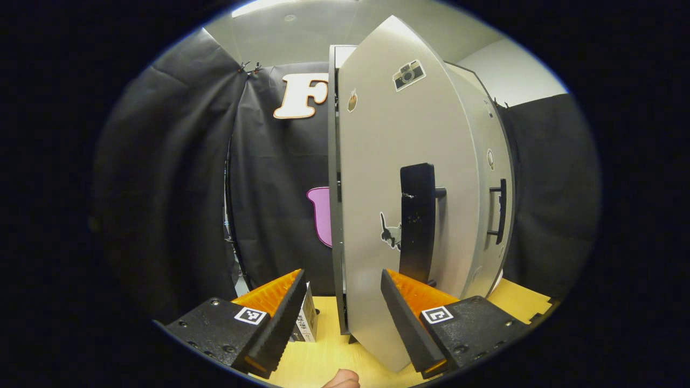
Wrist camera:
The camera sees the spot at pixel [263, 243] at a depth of 621 millimetres.
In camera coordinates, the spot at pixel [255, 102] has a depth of 570 millimetres.
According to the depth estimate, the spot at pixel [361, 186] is 262 millimetres from the camera.
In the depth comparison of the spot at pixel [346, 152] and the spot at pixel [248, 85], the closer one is the spot at pixel [346, 152].
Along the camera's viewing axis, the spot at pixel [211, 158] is 456 millimetres out.
